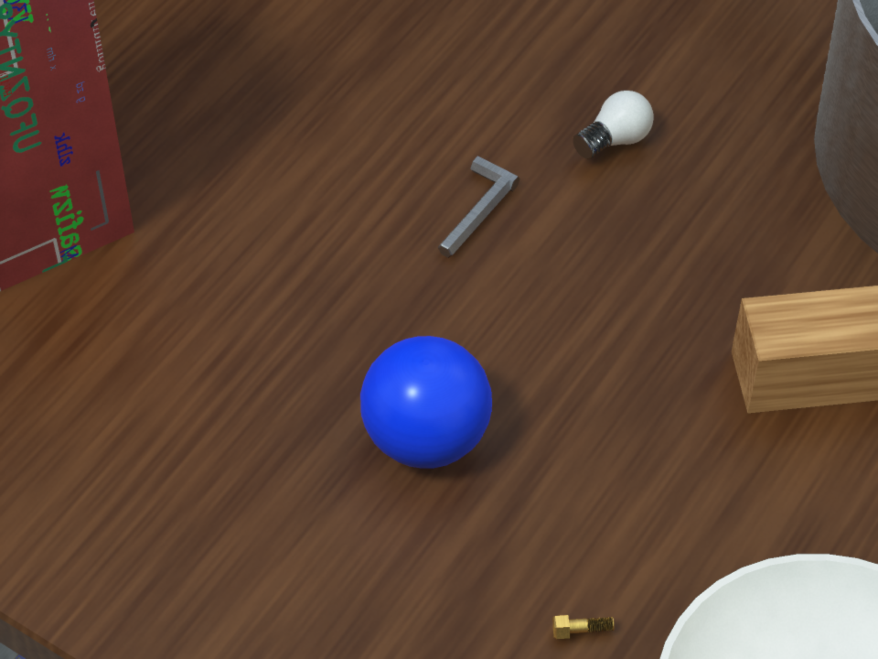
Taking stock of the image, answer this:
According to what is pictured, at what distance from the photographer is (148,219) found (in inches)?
38.50

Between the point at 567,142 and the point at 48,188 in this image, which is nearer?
the point at 48,188

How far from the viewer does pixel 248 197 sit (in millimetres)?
987

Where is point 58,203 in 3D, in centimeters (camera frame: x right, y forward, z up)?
(-17.3, 92.9, 5.7)

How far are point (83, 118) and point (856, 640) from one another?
1.311 ft

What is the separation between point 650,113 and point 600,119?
0.083ft

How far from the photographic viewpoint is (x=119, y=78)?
1.03 metres

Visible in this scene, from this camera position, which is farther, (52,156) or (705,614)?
(52,156)

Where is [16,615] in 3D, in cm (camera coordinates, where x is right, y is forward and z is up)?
(-17.5, 84.5, -11.8)

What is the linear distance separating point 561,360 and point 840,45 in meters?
0.19

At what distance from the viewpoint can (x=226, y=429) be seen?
90.3 centimetres

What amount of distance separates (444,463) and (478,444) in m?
0.03

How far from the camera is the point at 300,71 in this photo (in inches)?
40.89

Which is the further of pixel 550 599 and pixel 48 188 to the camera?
pixel 48 188

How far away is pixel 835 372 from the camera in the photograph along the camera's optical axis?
0.89 meters

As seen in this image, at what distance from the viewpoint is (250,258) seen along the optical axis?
96.3 centimetres

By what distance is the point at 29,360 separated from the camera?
0.93 m
